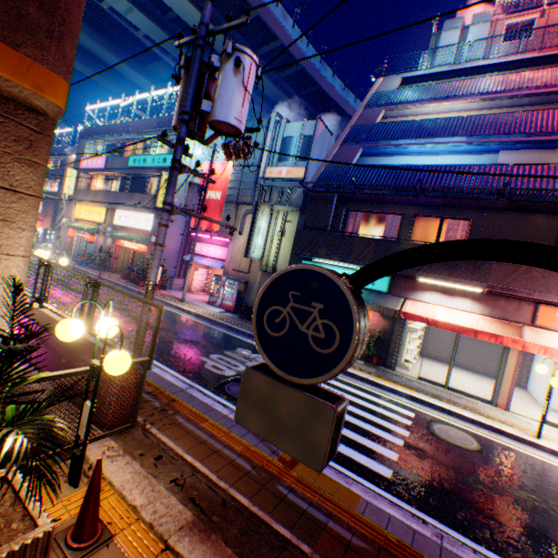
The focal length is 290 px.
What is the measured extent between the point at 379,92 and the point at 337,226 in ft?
33.0

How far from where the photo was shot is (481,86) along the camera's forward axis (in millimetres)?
14629

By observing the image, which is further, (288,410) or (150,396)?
(150,396)

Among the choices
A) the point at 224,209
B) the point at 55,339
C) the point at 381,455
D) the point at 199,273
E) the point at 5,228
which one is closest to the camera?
the point at 5,228

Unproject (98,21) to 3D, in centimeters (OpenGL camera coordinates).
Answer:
(-2006, 2867, -3208)

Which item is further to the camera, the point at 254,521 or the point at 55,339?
the point at 55,339

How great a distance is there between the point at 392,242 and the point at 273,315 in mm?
11432

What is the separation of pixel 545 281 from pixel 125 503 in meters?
12.1

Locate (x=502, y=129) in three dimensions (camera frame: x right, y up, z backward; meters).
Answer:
(9.33, 6.23, -12.14)

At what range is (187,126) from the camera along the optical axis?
628 cm

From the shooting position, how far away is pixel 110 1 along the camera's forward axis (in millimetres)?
25230

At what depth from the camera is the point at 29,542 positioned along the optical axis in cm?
248

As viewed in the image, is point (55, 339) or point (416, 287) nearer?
point (55, 339)

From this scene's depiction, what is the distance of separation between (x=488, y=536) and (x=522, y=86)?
1767 centimetres

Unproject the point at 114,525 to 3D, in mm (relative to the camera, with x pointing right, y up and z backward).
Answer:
(-1817, -2718, -3224)

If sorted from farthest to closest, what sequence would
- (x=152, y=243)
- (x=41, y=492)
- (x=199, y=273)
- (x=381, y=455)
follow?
(x=199, y=273), (x=152, y=243), (x=381, y=455), (x=41, y=492)

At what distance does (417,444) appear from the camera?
7.29 meters

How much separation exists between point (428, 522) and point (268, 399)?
5.44m

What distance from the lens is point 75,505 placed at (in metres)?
3.34

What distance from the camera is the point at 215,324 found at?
593 inches

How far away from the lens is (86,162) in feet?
90.6

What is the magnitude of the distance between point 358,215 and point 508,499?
11.3 m

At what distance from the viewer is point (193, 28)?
21.8ft
